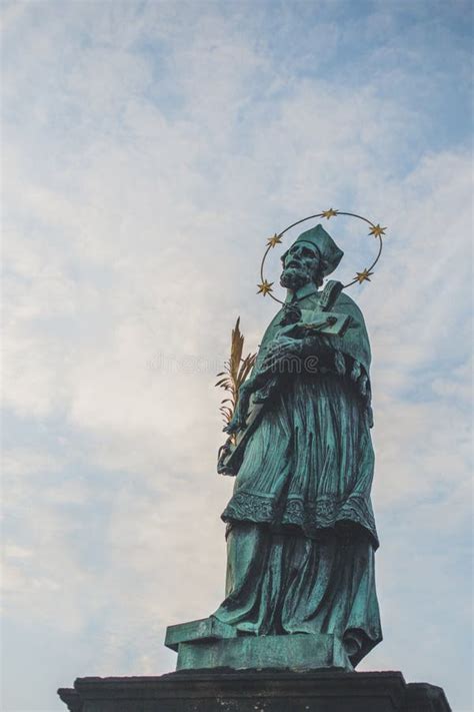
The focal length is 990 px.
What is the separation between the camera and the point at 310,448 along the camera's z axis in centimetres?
923

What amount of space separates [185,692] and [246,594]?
1322mm

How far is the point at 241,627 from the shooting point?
8.20m

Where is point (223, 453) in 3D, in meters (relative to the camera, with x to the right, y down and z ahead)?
(-0.13, 0.97, 9.80)

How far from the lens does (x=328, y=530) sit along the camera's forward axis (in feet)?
28.5

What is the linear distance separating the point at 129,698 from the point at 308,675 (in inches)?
54.8

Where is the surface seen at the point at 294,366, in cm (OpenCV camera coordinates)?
(55, 10, 951)

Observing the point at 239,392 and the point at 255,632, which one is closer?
the point at 255,632

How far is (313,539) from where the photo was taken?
28.7ft

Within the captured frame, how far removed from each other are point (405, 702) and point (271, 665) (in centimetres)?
107

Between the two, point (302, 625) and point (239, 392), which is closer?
point (302, 625)

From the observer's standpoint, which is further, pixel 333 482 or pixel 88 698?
pixel 333 482

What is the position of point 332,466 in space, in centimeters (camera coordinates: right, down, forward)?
(88, 102, 909)

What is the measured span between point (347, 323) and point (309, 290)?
991 millimetres

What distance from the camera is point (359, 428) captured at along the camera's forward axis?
945 cm

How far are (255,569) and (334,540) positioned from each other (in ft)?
2.47

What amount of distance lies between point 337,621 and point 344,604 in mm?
172

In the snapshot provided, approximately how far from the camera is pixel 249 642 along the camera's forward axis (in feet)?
25.9

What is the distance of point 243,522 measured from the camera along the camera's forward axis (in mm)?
8758

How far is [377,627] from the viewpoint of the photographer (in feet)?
27.7

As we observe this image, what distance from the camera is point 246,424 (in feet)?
31.9
